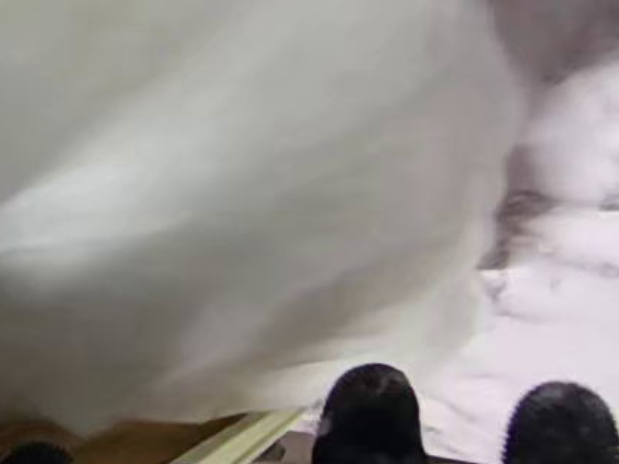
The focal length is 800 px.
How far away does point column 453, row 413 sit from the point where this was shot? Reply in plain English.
Looking through the camera, point column 453, row 413 is about 0.441m away.

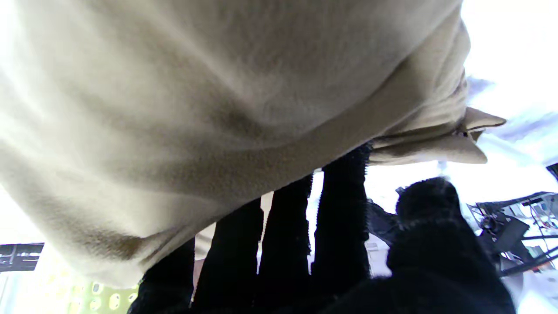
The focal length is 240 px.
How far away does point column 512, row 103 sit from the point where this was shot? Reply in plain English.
Looking through the camera, point column 512, row 103 is about 0.309m away.

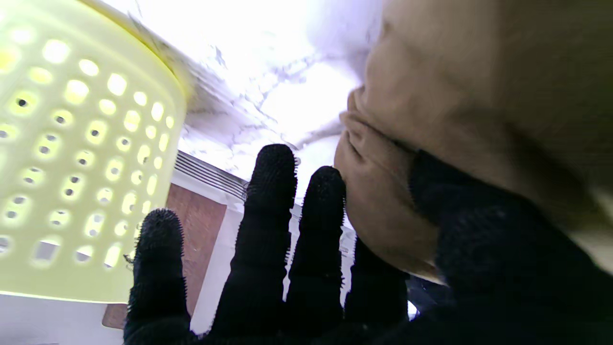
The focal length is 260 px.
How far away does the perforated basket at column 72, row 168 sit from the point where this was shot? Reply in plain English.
Looking through the camera, the perforated basket at column 72, row 168 is about 0.146m away.

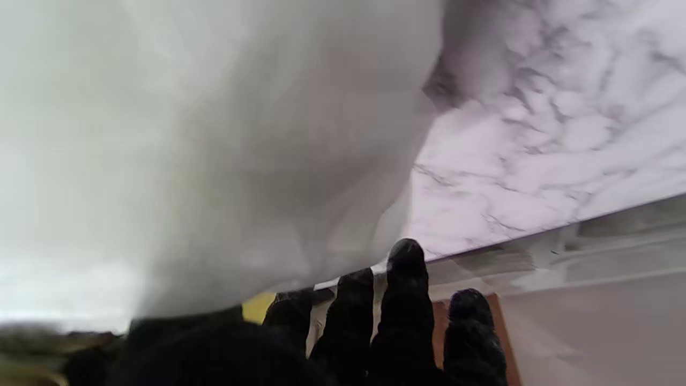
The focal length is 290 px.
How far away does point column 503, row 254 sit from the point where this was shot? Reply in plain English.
Looking through the camera, point column 503, row 254 is about 0.420m away.

